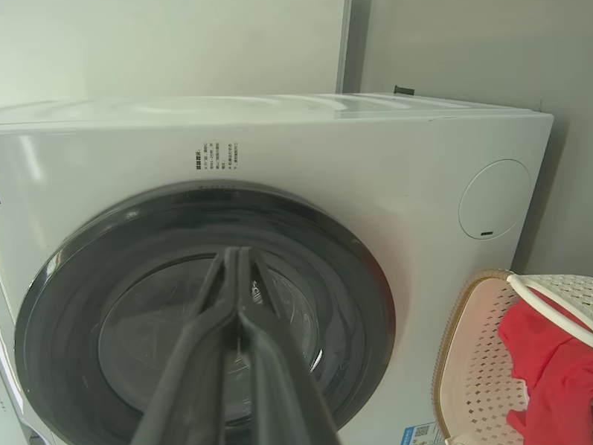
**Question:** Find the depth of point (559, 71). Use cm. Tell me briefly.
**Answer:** Point (559, 71) appears at a camera distance of 53.9 cm.

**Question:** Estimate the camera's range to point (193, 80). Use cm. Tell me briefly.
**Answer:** The estimated depth of point (193, 80) from the camera is 98.9 cm.

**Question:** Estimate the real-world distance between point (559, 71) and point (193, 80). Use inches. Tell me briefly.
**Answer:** The distance separating point (559, 71) and point (193, 80) is roughly 31.2 in.

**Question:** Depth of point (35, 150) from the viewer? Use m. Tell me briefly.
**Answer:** From the viewpoint of this photo, point (35, 150) is 0.364 m away.

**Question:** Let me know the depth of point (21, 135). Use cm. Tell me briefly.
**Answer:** Point (21, 135) has a depth from the camera of 35.6 cm.

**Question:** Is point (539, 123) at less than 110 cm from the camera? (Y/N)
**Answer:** Y

